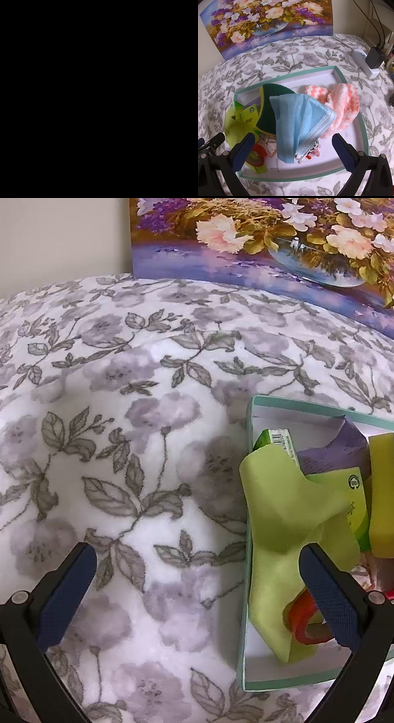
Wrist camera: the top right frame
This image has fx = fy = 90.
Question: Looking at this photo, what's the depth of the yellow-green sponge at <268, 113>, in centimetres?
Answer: 15.4 centimetres or so.

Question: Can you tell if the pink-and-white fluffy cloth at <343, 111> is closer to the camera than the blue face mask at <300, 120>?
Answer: No.

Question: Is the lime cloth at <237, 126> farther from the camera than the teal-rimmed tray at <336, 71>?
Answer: No.

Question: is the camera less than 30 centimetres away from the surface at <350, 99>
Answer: Yes.

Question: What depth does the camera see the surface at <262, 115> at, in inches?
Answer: Estimated at 5.8 inches.

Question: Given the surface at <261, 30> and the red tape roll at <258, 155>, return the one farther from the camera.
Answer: That's the surface at <261, 30>.

